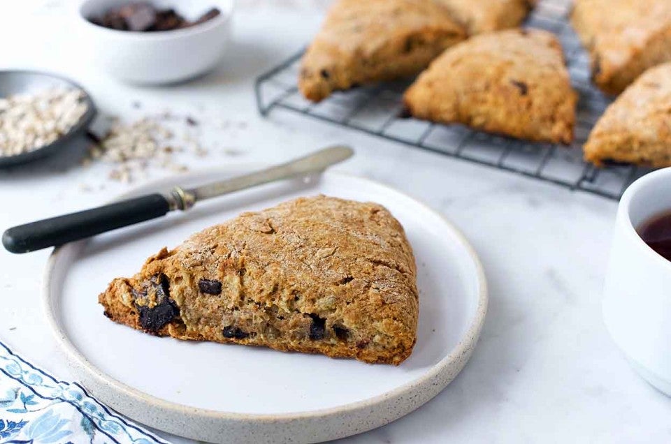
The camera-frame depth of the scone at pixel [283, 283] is 38.6 centimetres.
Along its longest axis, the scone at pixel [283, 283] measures 11.0 centimetres.
